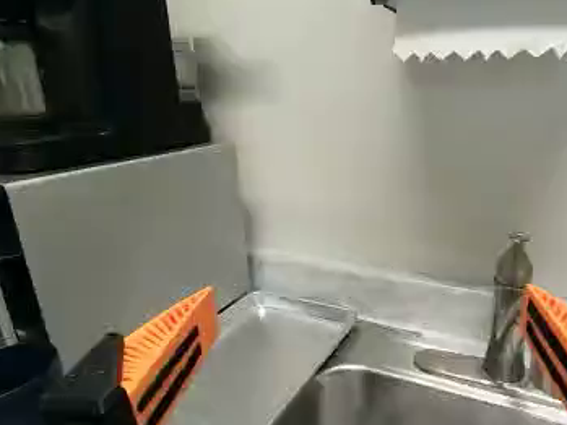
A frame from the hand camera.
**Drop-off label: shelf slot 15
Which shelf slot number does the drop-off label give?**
The label gives shelf slot 15.

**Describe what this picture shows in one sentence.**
Orange gripper fingers reach toward a counter corner with a metal sink and faucet, a shallow tray beside the sink, a black appliance on the left and a jagged-edged paper towel hanging above.

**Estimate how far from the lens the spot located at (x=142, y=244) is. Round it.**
0.59m.

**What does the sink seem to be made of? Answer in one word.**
Metal

